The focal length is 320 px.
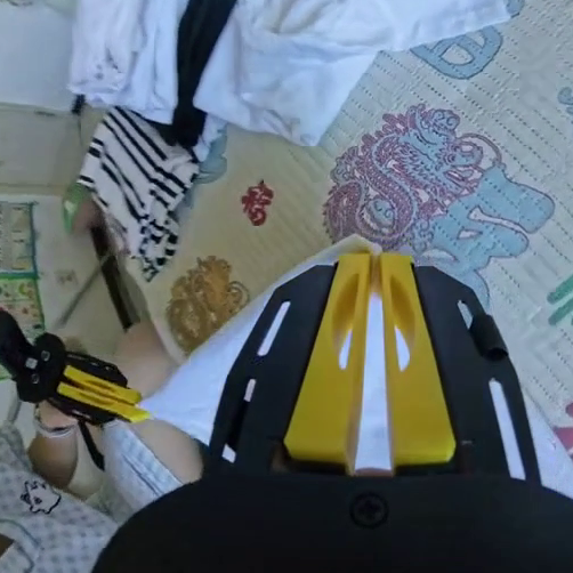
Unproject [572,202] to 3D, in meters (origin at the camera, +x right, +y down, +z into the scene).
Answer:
(0.161, -0.048, 0.129)

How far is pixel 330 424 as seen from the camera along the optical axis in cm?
6.6

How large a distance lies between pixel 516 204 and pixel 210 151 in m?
0.297

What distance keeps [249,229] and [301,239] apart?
0.062m

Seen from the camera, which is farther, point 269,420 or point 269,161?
point 269,161

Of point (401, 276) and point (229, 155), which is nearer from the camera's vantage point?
point (401, 276)

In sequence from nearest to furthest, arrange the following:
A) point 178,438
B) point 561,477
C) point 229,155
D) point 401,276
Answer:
1. point 401,276
2. point 561,477
3. point 229,155
4. point 178,438

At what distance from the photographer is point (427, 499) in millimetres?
44

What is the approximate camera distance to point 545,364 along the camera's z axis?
0.146m

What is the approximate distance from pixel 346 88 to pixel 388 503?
0.812 feet

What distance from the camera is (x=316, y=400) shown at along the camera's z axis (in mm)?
71

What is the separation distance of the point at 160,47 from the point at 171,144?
11.6 cm

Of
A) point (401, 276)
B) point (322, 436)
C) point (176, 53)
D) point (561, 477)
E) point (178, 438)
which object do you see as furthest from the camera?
point (178, 438)

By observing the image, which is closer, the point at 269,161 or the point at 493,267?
the point at 493,267

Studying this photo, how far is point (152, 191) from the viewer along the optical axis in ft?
1.084

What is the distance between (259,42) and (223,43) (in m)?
0.054

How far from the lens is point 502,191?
0.156m

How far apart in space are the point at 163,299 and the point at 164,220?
9.6 centimetres

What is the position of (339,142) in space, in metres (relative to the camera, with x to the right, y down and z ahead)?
(0.037, -0.110, 0.227)

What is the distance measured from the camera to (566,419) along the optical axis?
5.34 inches

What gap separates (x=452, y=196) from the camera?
17.7cm

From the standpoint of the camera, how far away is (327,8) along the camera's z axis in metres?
0.160

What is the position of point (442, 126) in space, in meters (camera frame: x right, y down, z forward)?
(0.098, -0.107, 0.176)
